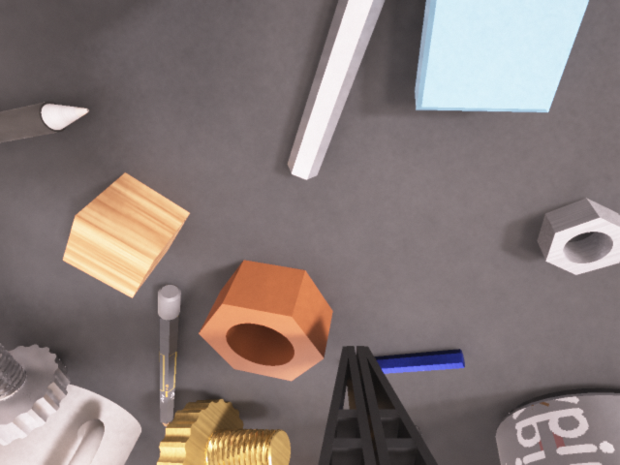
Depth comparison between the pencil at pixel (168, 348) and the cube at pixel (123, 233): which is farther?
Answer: The pencil.
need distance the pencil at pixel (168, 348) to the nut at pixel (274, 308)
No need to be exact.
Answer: 8 cm.
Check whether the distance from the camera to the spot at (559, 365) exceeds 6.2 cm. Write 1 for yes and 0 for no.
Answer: 1
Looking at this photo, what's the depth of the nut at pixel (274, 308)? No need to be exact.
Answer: 11 cm.
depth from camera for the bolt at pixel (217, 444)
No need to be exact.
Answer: 18 cm.
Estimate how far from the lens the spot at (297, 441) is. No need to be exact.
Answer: 22 cm.
